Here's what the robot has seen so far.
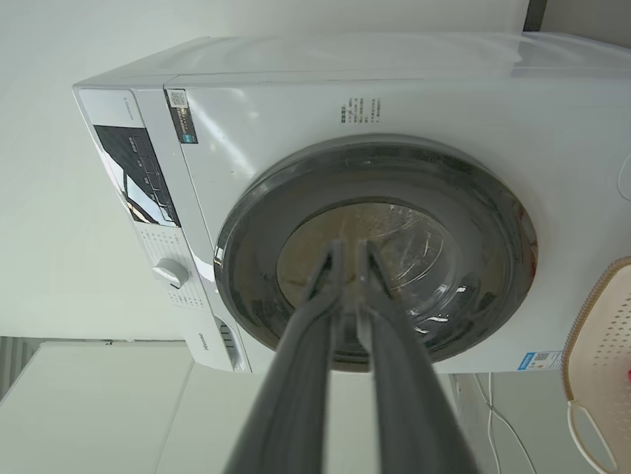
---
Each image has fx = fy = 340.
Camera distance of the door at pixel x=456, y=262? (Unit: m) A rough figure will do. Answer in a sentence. From the viewpoint of this photo, the door at pixel x=456, y=262 is 0.52 m away.
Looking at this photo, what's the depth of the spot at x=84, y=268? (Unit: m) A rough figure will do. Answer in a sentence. Seen from the camera, the spot at x=84, y=268 lies at a depth of 1.41 m.
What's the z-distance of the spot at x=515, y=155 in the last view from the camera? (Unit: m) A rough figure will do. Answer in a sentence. Seen from the camera, the spot at x=515, y=155 in the last view lies at a depth of 0.41 m.
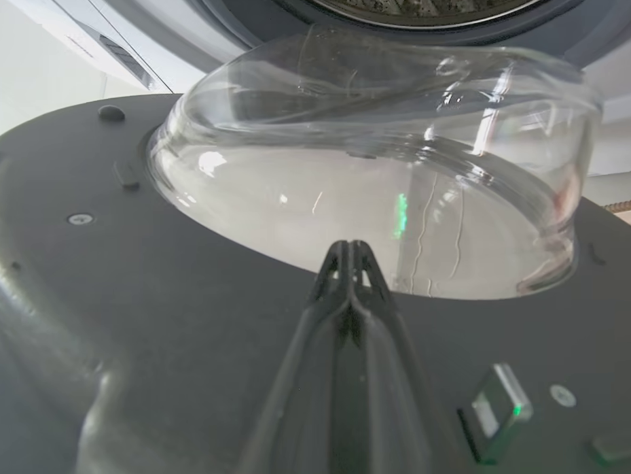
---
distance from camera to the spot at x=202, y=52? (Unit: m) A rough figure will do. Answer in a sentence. Relative to the camera, the spot at x=202, y=52 sits at a depth of 0.38 m.
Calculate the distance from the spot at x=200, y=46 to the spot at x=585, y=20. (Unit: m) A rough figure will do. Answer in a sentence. distance from the spot at x=200, y=46 to the spot at x=585, y=20 is roughly 0.35 m
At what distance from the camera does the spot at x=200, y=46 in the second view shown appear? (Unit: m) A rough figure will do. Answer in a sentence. Looking through the camera, the spot at x=200, y=46 in the second view shown is about 0.36 m away.
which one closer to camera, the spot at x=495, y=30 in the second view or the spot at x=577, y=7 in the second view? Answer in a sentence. Between the spot at x=495, y=30 in the second view and the spot at x=577, y=7 in the second view, the lens is nearest to the spot at x=577, y=7 in the second view.
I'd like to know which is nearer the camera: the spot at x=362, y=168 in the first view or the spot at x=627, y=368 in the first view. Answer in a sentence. Checking the spot at x=362, y=168 in the first view against the spot at x=627, y=368 in the first view, the one with less depth is the spot at x=362, y=168 in the first view.
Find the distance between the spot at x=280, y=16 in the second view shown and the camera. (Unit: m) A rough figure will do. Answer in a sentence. The distance from the camera to the spot at x=280, y=16 in the second view shown is 0.35 m.
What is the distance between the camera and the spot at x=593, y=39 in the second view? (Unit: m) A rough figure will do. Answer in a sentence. The range from the camera to the spot at x=593, y=39 in the second view is 0.22 m.
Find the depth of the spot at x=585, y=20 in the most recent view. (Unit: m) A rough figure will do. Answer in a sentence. Looking through the camera, the spot at x=585, y=20 in the most recent view is about 0.22 m away.
